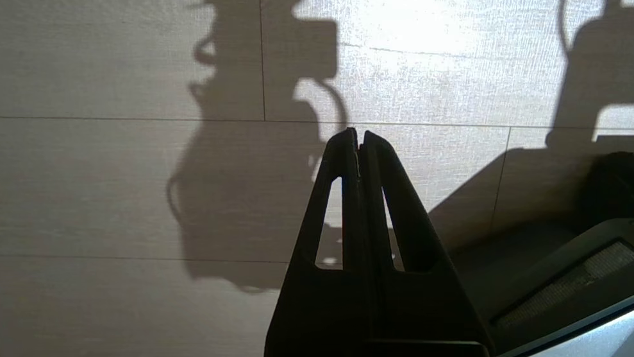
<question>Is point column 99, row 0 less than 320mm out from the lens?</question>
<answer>No.</answer>
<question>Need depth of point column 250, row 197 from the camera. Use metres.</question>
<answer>About 0.50m from the camera.</answer>
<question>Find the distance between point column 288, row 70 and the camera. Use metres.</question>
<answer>That's 0.44m.</answer>
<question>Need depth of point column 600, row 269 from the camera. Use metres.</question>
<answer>0.30m from the camera.</answer>
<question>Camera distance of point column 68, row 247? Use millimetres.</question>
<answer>548mm or so.</answer>
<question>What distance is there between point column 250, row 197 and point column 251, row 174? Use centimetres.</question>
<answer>It's about 3cm.</answer>
